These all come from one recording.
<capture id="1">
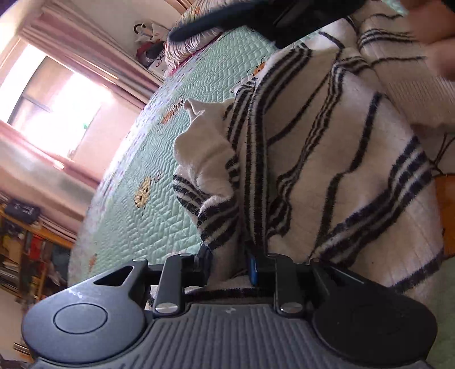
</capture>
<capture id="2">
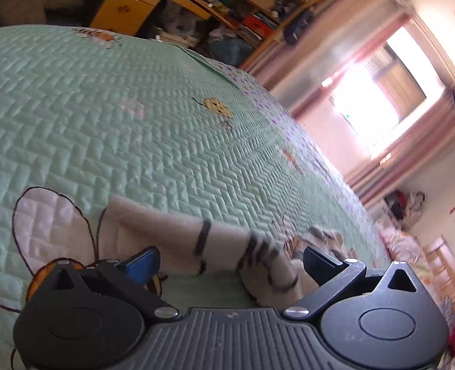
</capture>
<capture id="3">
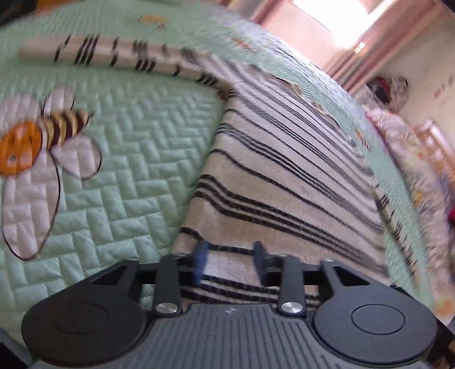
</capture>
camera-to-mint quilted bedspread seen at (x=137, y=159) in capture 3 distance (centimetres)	18.2
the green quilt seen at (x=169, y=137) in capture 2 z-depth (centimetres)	30.1
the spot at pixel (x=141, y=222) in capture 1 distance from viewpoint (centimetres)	38.9
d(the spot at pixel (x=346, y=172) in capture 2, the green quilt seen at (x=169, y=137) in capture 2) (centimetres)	251.3
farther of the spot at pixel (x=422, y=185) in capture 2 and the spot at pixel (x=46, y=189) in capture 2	spot at pixel (x=422, y=185) in capture 2
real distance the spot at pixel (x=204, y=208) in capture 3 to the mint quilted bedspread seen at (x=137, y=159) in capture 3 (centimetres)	7.9
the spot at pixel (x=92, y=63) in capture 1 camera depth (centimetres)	160.1
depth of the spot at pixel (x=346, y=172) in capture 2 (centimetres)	234.3
